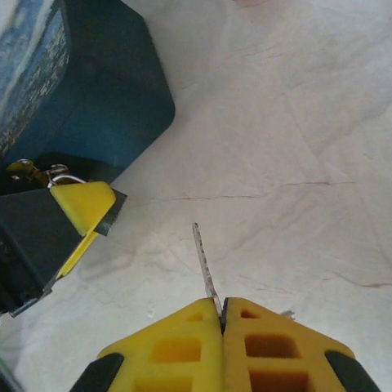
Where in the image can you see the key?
(203,260)

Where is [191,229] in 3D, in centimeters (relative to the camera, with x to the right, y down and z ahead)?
(-0.3, 2.3, 22.1)

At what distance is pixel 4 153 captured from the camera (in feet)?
0.67

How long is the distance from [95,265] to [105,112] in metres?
0.15

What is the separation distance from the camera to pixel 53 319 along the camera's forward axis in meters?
0.34

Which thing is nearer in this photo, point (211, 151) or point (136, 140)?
point (211, 151)

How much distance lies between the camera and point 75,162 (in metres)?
0.23

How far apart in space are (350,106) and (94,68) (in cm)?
13.3

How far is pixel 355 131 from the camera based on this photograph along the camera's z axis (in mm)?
154

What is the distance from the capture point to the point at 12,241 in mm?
184

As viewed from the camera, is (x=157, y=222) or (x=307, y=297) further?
(x=157, y=222)

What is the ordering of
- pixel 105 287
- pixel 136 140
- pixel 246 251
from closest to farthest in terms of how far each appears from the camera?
pixel 246 251 → pixel 136 140 → pixel 105 287

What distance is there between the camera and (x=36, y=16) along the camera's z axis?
212mm

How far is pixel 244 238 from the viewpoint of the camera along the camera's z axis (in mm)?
192

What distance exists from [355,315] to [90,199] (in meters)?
0.16

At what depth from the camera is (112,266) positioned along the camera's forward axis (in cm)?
27.7

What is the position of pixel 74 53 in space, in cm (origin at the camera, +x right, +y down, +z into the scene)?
(-6.0, -7.1, 16.4)

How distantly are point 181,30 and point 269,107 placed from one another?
0.10 metres
